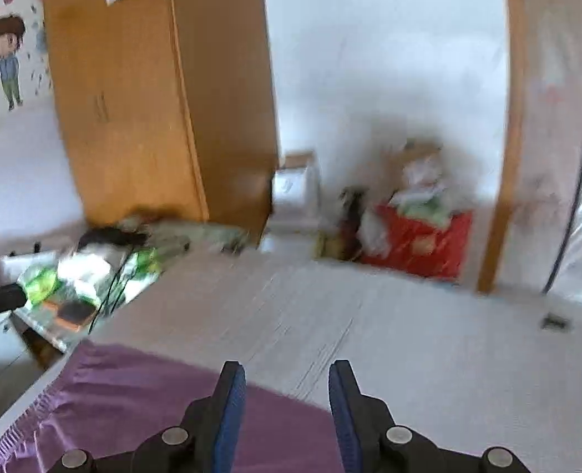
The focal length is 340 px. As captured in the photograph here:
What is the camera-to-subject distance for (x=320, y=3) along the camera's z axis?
1.121m

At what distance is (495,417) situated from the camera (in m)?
0.297

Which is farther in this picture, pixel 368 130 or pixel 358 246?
pixel 358 246

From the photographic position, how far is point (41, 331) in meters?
0.679

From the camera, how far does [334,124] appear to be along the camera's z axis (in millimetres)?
1358

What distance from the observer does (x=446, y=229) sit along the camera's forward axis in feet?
3.493

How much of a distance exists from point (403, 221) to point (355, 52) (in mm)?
683

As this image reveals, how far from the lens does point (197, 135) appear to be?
1037 mm

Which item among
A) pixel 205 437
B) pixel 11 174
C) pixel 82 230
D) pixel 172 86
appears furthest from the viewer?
pixel 82 230

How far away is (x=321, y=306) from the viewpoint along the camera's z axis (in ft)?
1.650

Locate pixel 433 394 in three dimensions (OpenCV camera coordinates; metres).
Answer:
(0.167, 0.180, 0.341)

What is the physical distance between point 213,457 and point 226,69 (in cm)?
125.1

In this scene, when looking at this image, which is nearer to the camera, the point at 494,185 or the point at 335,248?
the point at 494,185

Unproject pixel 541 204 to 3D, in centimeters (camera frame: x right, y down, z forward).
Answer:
(122.0, -20.3, 133.6)

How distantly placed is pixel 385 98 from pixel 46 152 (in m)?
1.494

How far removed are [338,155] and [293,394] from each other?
1192 mm

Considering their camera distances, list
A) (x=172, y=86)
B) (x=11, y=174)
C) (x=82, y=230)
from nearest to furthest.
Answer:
(x=172, y=86)
(x=11, y=174)
(x=82, y=230)

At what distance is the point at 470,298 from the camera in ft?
1.604

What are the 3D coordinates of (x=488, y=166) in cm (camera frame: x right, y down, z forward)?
(76.3, -29.3, 115.1)

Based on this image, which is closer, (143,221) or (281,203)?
(143,221)

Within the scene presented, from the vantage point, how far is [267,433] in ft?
1.002

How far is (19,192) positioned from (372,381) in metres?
1.585

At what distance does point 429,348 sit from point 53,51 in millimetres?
1584
